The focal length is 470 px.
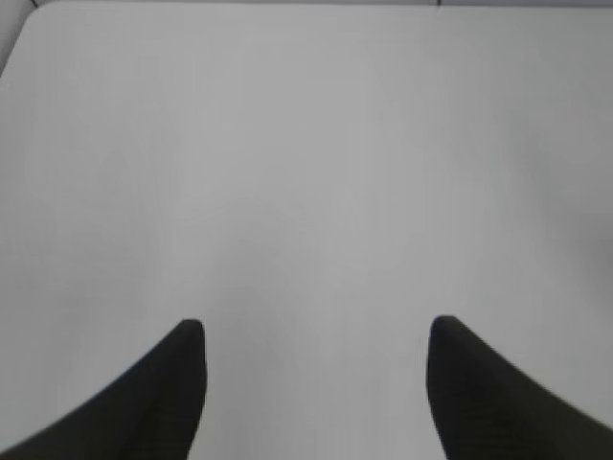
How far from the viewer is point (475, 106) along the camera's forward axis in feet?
1.270

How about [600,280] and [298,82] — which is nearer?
[600,280]

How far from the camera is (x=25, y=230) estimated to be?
0.362 metres

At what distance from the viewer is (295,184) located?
36.5 cm

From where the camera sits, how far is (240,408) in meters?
0.298

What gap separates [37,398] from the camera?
12.13 inches

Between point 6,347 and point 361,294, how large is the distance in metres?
0.245

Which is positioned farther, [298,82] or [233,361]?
[298,82]

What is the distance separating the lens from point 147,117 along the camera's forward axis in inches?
15.84

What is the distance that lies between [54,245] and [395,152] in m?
0.269

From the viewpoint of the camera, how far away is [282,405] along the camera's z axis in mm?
298

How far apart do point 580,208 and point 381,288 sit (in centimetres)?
15.7

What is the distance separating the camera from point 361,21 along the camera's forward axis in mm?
435

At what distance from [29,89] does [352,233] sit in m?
0.317

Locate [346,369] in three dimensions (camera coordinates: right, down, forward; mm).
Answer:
(25, 100, 304)

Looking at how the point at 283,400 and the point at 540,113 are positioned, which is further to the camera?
the point at 540,113

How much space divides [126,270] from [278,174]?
13.2cm

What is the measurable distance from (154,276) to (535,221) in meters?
0.276

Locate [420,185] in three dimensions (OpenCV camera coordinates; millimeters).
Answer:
(87, -22, 359)

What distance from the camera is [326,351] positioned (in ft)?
1.017

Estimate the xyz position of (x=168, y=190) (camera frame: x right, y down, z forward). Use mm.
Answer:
(-109, -19, 370)
